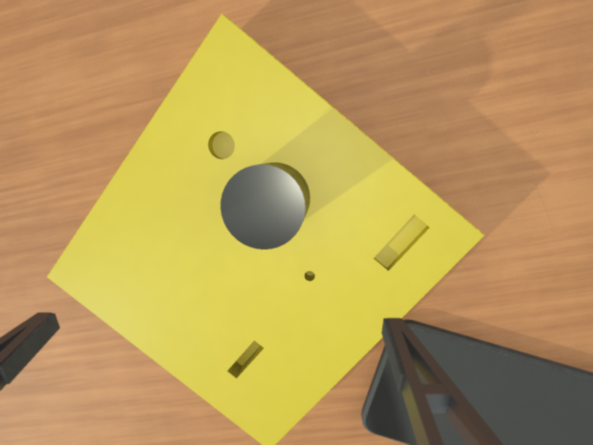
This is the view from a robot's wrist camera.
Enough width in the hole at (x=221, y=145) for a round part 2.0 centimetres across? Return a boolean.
False
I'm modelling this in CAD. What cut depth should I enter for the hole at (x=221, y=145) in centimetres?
0.6
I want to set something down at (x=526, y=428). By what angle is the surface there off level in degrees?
0
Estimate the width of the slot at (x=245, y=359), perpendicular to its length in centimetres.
0.7
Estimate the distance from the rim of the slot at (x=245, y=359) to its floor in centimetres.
1.2
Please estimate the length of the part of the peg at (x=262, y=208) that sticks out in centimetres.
3.1
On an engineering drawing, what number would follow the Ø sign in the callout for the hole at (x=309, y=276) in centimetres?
0.5
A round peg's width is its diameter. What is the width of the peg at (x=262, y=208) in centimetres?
3.3
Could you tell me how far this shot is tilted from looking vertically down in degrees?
13
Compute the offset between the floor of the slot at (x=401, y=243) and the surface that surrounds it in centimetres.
0.5
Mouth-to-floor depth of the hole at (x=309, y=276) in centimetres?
0.8
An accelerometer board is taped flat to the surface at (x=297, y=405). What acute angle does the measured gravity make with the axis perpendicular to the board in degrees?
0
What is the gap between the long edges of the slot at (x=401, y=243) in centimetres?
1.0
